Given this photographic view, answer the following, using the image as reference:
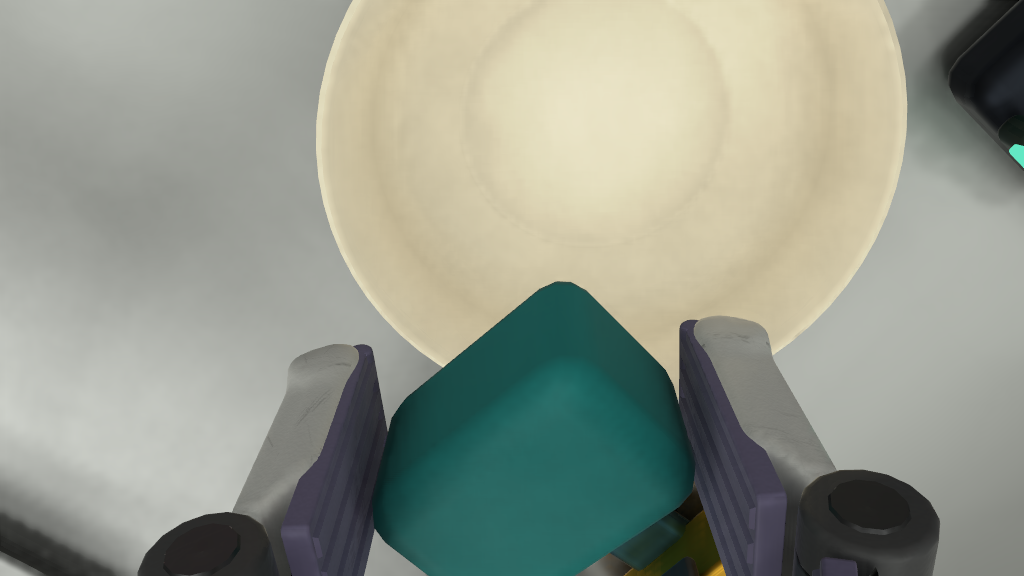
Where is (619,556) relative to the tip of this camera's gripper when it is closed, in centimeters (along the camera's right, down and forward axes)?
(3.5, 7.1, 16.5)

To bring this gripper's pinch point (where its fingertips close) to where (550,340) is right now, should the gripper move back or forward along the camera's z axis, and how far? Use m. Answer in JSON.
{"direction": "back", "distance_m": 0.018}

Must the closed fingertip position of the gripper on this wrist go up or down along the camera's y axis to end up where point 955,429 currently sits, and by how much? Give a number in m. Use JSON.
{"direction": "down", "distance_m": 0.024}

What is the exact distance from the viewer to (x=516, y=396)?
0.112 metres

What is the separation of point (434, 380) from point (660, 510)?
41 millimetres

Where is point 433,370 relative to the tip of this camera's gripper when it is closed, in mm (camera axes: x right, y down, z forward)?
(-29, 3, 143)

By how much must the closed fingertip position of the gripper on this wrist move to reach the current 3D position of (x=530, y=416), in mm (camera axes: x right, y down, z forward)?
(-1, -7, -24)

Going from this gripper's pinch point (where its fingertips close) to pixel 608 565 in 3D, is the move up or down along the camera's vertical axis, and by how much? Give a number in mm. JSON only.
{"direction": "down", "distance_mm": 79}

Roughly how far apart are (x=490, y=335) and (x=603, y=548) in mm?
36

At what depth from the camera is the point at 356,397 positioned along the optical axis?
130 mm

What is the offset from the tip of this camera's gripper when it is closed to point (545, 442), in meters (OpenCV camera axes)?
(0.001, -0.004, -0.024)

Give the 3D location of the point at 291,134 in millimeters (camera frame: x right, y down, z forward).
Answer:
(-62, -43, 242)

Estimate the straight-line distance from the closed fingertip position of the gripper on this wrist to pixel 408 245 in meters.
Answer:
0.107

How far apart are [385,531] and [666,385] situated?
47 millimetres

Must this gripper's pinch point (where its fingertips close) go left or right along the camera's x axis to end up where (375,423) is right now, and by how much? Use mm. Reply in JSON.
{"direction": "left", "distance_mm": 25}

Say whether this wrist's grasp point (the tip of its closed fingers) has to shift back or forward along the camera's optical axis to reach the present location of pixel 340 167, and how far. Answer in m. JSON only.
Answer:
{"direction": "forward", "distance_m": 0.069}

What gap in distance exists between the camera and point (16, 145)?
24.3 centimetres

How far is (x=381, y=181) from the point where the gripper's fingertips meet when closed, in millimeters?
109

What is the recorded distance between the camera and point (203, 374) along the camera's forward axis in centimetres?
27.8

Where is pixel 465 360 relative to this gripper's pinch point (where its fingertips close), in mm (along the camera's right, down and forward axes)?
(-10, -12, -2)
